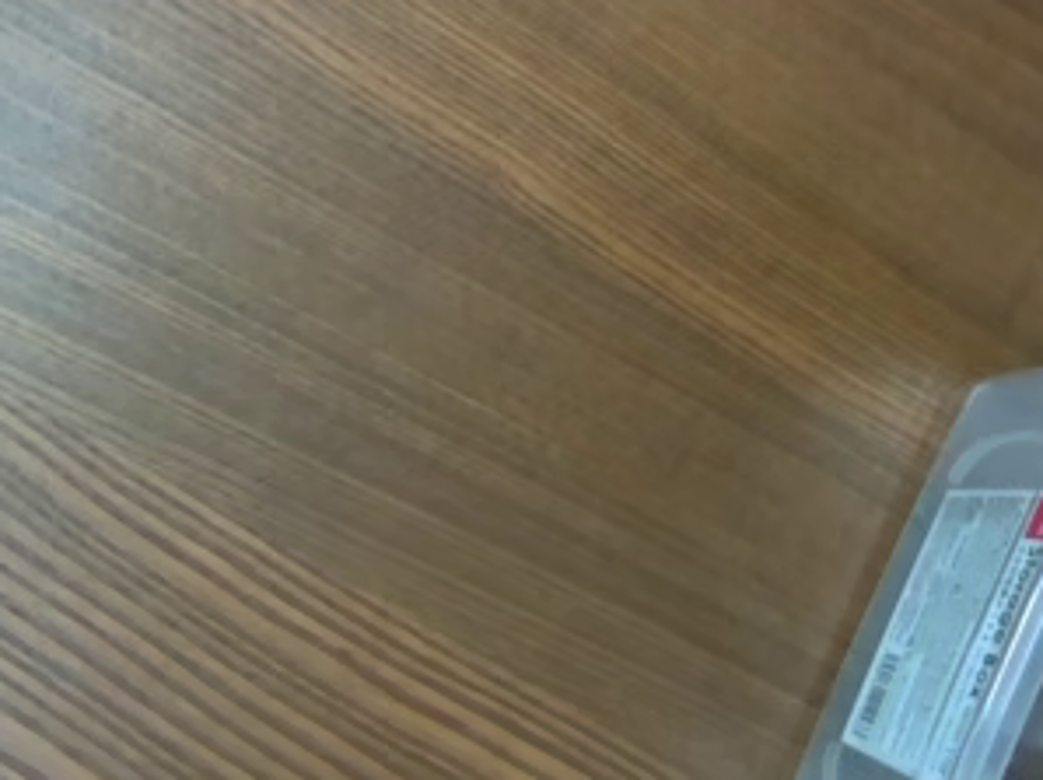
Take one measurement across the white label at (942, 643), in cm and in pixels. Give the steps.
Actual size ≈ 7.8 cm
Edge pixels: (891, 762), (1010, 490)
Apparent size = √((1010 - 891)² + (762 - 490)²) = 297 px
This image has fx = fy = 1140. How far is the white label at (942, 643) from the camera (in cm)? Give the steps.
Depth = focal length × actual size / apparent size = 1140 × 7.8 / 297 = 29.9 cm
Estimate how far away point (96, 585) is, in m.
0.315
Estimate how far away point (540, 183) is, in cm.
33.5
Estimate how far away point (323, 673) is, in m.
0.326
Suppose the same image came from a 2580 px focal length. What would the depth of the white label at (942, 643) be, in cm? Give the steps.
Depth = focal length × actual size / apparent size = 2580 × 7.8 / 297 = 67.8 cm
